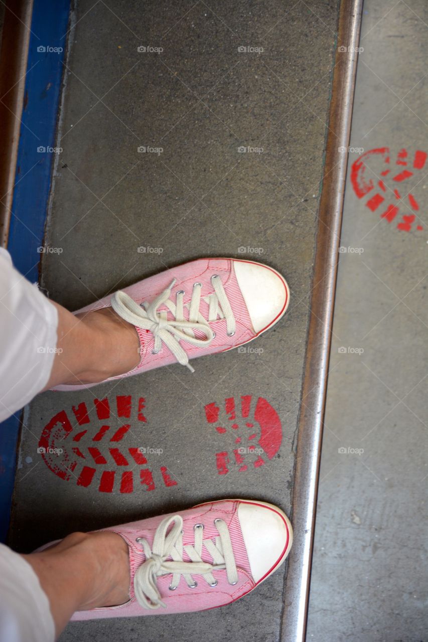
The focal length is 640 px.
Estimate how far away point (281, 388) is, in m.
0.670
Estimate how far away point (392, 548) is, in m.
0.671
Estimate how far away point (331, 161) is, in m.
0.667
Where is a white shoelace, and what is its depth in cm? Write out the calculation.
Location: (179, 324)
Edges: (115, 311), (233, 318)
Span in the image = sqrt((233 - 115)**2 + (318 - 311)**2) = 118 px
Physical span ~ 11.6 cm
Depth = focal length * physical span / span in the image = 640 * 11.6 / 118 = 62.9 cm
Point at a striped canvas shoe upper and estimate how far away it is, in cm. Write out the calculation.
Location: (198, 311)
Edges: (57, 387), (286, 286)
Span in the image = sqrt((286 - 57)**2 + (387 - 286)**2) = 250 px
Physical span ~ 25.2 cm
Depth = focal length * physical span / span in the image = 640 * 25.2 / 250 = 64.5 cm
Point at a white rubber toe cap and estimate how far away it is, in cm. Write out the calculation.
Location: (265, 536)
Edges: (260, 501), (269, 575)
Span in the image = sqrt((269 - 260)**2 + (575 - 501)**2) = 75 px
Physical span ~ 7.4 cm
Depth = focal length * physical span / span in the image = 640 * 7.4 / 75 = 63.1 cm
